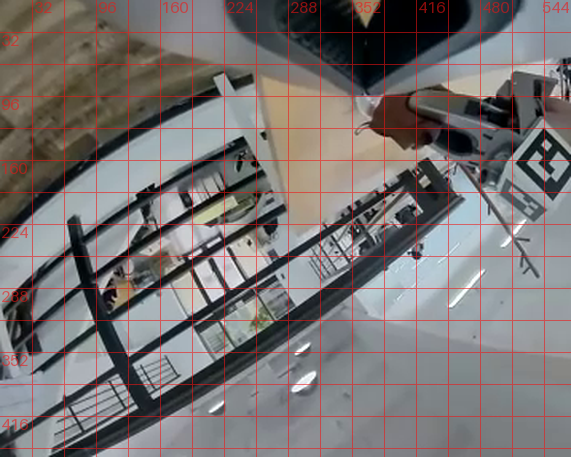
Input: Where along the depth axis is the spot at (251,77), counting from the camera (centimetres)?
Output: 99.7
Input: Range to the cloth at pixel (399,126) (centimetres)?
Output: 22.7
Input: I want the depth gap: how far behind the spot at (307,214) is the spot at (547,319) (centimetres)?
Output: 146.3
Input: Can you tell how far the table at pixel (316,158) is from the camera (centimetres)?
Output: 36.5
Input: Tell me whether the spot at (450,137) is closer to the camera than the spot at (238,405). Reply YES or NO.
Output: YES
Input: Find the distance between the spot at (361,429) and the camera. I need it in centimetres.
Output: 333.4
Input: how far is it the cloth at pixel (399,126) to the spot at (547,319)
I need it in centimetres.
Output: 435.4
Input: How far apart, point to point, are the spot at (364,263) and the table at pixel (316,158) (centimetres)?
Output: 59.2
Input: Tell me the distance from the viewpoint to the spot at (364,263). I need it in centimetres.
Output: 85.0
